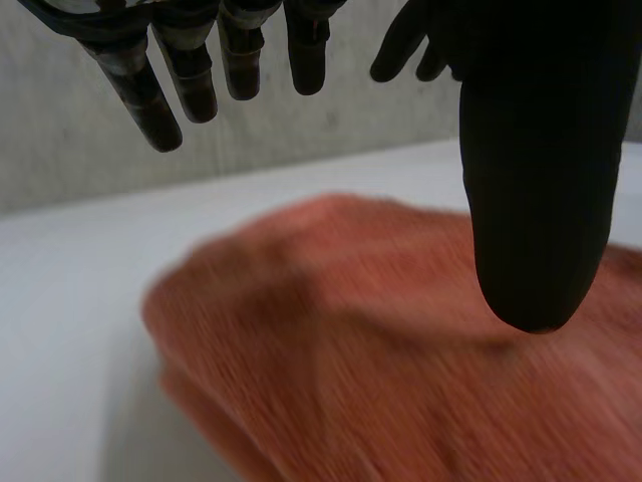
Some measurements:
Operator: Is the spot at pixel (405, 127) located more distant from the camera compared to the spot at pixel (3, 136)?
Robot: Yep
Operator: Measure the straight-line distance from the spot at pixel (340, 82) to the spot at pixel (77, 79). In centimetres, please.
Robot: I get 40.7cm.
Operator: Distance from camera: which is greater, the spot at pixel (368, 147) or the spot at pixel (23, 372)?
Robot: That would be the spot at pixel (368, 147).
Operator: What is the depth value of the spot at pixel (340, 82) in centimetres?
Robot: Depth: 69.7cm.
